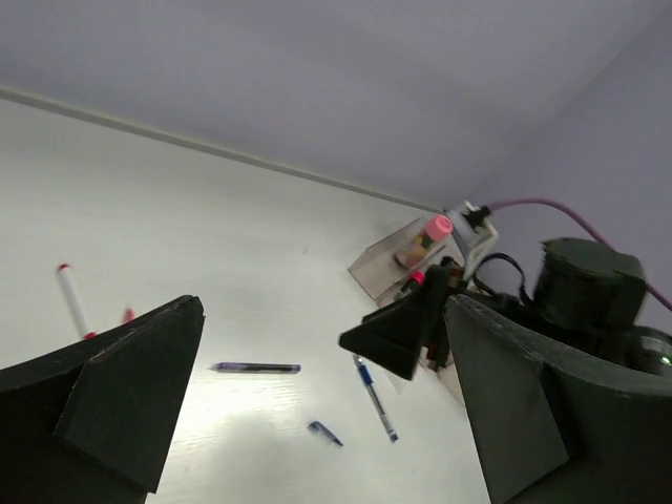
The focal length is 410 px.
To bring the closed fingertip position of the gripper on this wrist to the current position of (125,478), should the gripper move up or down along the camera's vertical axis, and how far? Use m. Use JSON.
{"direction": "down", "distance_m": 0.037}

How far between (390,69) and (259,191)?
0.319 meters

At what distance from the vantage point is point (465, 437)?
2.136 feet

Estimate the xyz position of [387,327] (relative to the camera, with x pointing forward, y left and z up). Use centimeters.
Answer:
(36.3, -4.3, -6.1)

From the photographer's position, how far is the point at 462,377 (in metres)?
0.134

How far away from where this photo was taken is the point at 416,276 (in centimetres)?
81.2

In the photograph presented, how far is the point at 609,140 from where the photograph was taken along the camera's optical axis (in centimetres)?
80.9

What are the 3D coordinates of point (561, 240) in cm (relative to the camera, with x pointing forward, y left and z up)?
(32.7, -17.8, 1.4)

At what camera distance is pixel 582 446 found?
0.224 ft

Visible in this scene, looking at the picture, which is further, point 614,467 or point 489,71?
point 489,71

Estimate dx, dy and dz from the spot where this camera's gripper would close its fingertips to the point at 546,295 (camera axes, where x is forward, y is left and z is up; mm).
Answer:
(167, -167, -13)

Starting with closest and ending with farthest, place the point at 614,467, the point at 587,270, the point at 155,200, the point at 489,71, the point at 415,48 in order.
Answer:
1. the point at 614,467
2. the point at 587,270
3. the point at 155,200
4. the point at 415,48
5. the point at 489,71

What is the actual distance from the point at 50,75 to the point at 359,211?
567 millimetres

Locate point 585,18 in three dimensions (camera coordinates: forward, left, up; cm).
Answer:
(73.5, -44.5, 43.3)

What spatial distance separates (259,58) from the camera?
658 millimetres

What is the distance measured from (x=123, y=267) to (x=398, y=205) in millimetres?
639

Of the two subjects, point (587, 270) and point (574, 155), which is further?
point (574, 155)

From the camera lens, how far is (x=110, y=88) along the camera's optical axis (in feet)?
2.103

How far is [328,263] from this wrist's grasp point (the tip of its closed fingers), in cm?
57.0

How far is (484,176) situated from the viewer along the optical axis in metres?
1.047

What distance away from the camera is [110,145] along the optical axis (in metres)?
0.613

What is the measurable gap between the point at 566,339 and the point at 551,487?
0.284 meters

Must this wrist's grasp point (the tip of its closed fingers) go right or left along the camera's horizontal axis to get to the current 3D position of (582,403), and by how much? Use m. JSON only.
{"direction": "right", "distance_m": 0.047}

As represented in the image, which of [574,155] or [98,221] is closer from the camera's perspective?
[98,221]

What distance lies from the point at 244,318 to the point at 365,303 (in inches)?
9.07

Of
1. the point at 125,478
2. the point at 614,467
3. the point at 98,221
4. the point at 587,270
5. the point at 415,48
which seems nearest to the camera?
the point at 614,467

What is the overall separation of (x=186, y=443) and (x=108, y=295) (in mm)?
193
